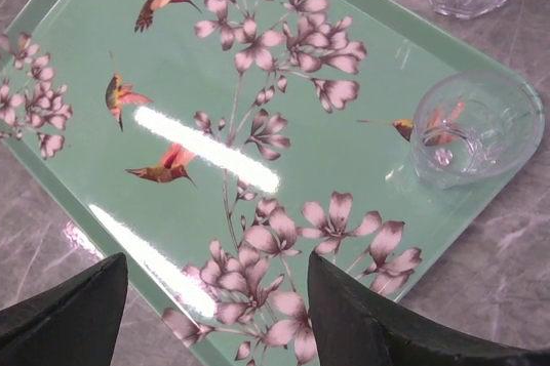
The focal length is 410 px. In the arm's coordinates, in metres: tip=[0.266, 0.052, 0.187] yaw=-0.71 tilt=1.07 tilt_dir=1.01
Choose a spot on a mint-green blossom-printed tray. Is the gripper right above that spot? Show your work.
Mint-green blossom-printed tray: pixel (227, 161)
Spot straight below the gripper: (285, 276)
Error right in the image: about -0.047 m
Error up in the image: about 0.096 m
Image right, in the arm's axes = (cos(yaw), sin(yaw)) = (cos(-0.71), sin(-0.71)) = (0.758, -0.652)
Image up, in the arm's axes = (-sin(yaw), cos(yaw)) = (0.652, 0.758)
Move = error right * image right + error up * image up = -0.047 * (0.758, -0.652) + 0.096 * (0.652, 0.758) = (0.027, 0.103) m
Goal = tip + move = (0.266, 0.052) + (0.027, 0.103) = (0.293, 0.155) m
Length of the move = sqrt(0.027^2 + 0.103^2) = 0.106 m
Lined up (within 0.02 m)? 0.106 >= 0.02, so no
